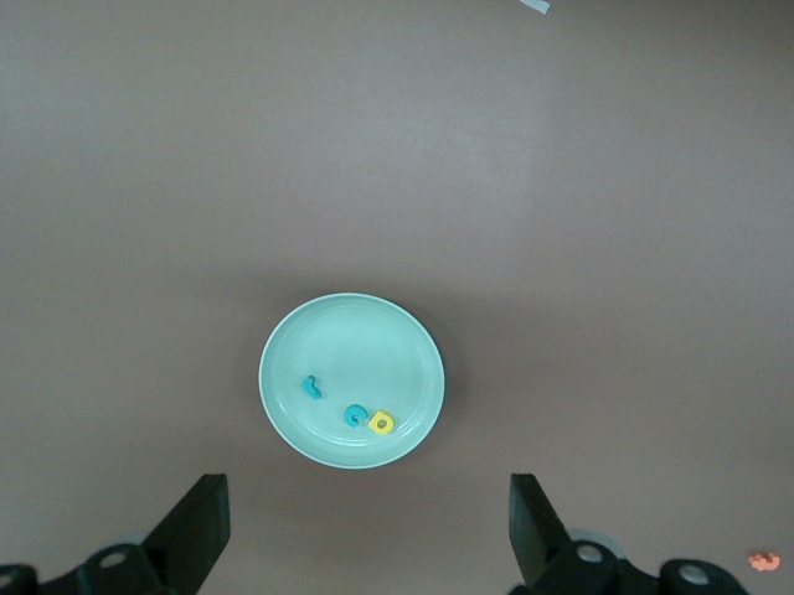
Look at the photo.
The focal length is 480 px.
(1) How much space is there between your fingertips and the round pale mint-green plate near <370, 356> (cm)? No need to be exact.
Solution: Something like 36 centimetres.
